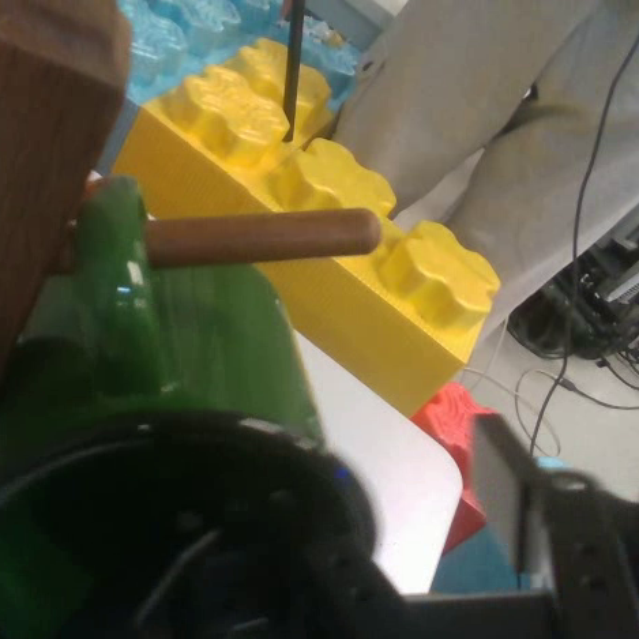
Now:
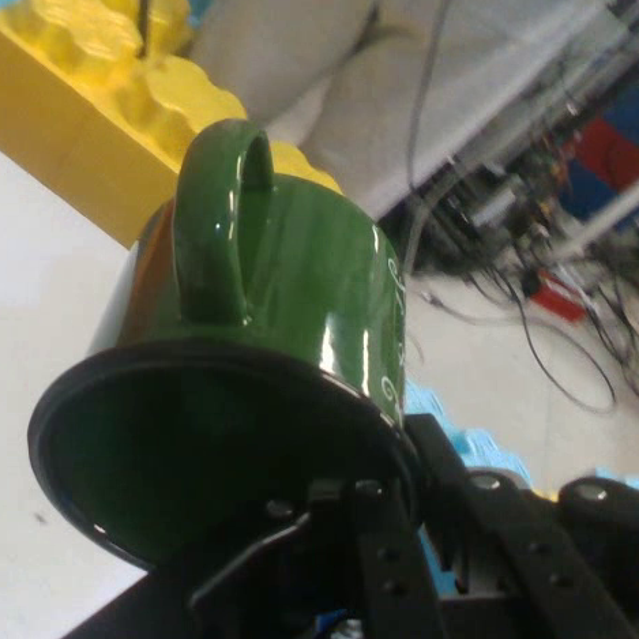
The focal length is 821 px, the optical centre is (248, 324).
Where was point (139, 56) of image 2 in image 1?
[286, 139]
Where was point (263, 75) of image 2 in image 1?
[411, 156]
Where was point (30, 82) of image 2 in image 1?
[185, 167]
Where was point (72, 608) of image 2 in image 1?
out of view
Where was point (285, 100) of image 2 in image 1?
[432, 180]
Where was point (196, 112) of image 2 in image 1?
[347, 193]
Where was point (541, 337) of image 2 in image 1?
out of view
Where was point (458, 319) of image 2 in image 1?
[592, 403]
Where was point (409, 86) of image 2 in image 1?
[570, 164]
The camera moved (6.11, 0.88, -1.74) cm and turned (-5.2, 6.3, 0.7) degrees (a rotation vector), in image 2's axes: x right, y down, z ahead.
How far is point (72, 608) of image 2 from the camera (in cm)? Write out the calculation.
In image 1: out of view, so can't triangulate
Estimated depth ~ 43.0 cm
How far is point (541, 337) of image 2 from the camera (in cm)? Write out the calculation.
In image 1: out of view, so can't triangulate
Estimated depth ~ 211.8 cm
